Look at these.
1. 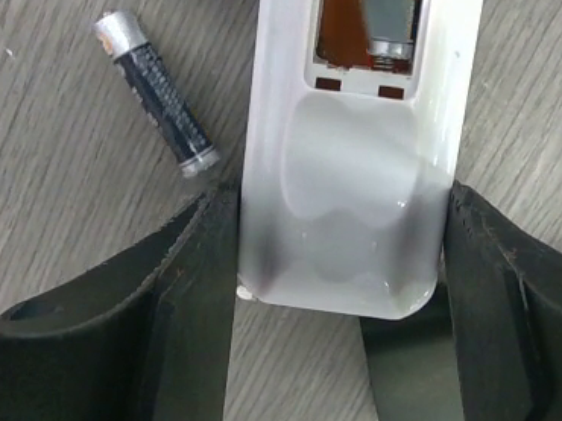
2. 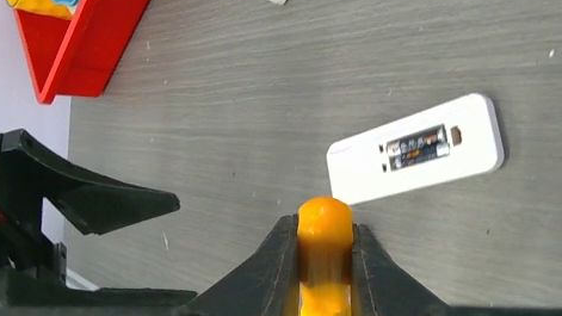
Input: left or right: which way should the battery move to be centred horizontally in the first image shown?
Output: right
